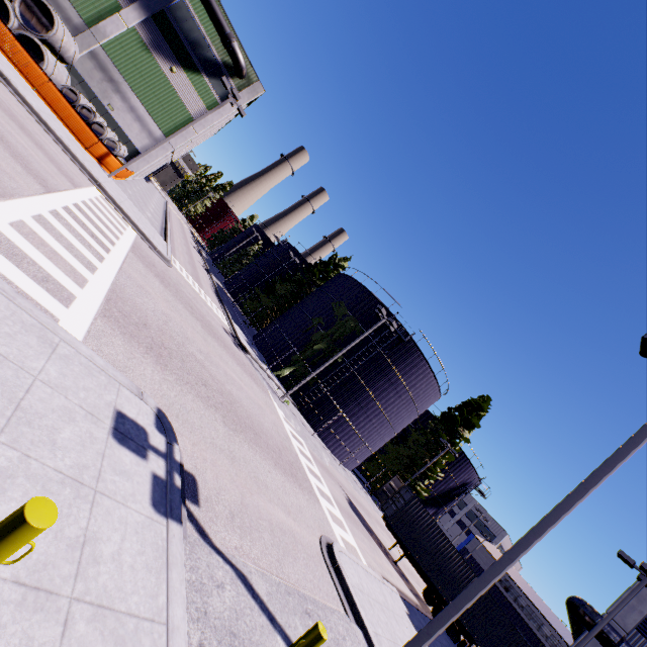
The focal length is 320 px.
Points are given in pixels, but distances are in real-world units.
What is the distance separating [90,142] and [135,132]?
966 centimetres

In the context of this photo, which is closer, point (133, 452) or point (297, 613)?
point (133, 452)

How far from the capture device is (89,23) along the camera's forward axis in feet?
79.0

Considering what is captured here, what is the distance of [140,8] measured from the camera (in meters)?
24.7

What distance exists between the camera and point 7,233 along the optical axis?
673 centimetres

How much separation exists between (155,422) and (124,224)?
14769 mm

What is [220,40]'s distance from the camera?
26.6 meters

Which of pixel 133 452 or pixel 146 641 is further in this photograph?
pixel 133 452

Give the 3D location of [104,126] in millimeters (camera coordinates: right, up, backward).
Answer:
(-15001, 13476, -22172)

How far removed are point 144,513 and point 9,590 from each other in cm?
192

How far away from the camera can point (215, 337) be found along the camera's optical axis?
1867 centimetres

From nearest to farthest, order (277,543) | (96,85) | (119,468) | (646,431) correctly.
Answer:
(119,468), (646,431), (277,543), (96,85)

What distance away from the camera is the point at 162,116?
2788 centimetres

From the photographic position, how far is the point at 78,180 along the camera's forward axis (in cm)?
1470

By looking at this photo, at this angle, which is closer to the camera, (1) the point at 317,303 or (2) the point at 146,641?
(2) the point at 146,641

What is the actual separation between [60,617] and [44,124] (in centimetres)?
2071

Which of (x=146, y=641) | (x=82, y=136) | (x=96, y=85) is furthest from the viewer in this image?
(x=96, y=85)

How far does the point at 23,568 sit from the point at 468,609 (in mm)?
25504

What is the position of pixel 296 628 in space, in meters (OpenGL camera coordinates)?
(-0.52, -5.89, -6.25)

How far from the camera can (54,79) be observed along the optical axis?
70.5 ft

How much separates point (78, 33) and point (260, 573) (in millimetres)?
36087

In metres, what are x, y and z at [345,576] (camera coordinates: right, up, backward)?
(0.68, -7.90, -10.09)

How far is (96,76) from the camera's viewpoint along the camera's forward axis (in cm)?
2531
